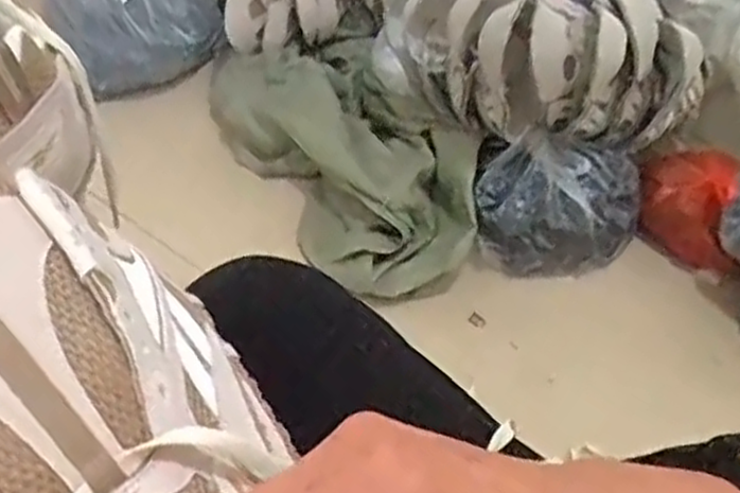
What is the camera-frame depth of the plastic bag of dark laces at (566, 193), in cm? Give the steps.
Edge pixels: (474, 200), (639, 200)
Real size across the view ≈ 22.3 cm
Size in the image = 639 - 474 = 165 px
Focal length ≈ 800 px
Depth = focal length · real size / size in the image = 800 · 22.3 / 165 = 108.1 cm
